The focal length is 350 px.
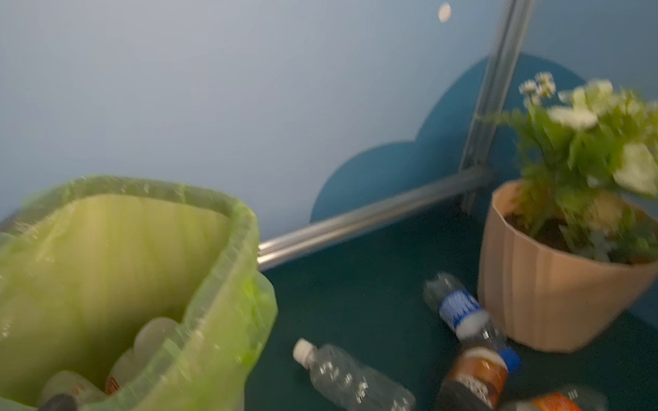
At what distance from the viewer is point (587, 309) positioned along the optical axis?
0.529 metres

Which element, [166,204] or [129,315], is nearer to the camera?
[166,204]

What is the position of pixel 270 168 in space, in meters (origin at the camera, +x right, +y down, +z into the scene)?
(-0.103, -0.057, 0.590)

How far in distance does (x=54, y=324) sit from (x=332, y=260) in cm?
50.1

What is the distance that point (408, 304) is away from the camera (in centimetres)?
67.2

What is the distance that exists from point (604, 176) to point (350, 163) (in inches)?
13.39

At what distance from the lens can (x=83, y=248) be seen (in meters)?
0.349

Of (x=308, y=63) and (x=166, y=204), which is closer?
(x=166, y=204)

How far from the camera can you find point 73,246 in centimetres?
33.8

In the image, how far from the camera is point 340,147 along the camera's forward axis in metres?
0.654

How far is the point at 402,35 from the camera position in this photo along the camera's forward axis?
1.997ft

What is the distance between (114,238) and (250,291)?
198 mm

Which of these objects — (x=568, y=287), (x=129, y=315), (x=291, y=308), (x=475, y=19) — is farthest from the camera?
(x=475, y=19)

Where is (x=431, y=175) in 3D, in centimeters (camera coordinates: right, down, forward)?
(21.0, -6.0, 84.0)

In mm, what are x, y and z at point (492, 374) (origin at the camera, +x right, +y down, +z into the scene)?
(199, 201, 516)

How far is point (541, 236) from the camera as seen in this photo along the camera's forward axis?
2.024 ft

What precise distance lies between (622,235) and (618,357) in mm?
213

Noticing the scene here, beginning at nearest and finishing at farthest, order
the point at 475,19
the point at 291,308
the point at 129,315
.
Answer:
the point at 129,315 < the point at 291,308 < the point at 475,19

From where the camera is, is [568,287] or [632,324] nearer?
[568,287]

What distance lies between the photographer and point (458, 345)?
619mm

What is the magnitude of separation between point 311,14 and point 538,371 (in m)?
0.584

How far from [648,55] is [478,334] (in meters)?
0.452

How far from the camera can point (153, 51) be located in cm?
39.9
